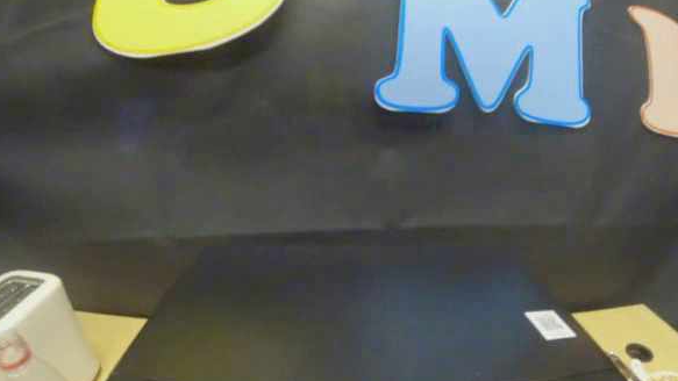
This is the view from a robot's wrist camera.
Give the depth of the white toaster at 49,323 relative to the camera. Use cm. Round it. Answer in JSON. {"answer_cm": 32}
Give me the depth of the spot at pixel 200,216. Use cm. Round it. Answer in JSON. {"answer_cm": 50}
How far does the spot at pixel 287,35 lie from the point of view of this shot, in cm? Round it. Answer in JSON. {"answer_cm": 46}
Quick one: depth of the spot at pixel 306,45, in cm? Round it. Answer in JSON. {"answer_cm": 46}
